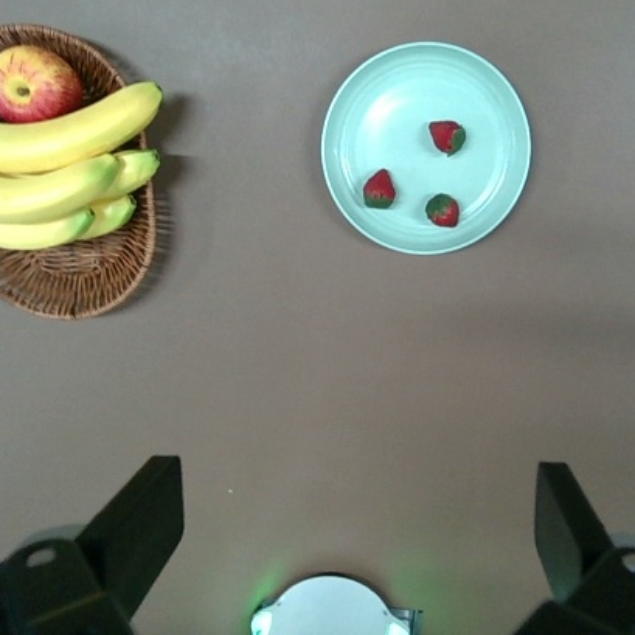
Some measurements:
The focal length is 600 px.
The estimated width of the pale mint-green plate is 8 inches.
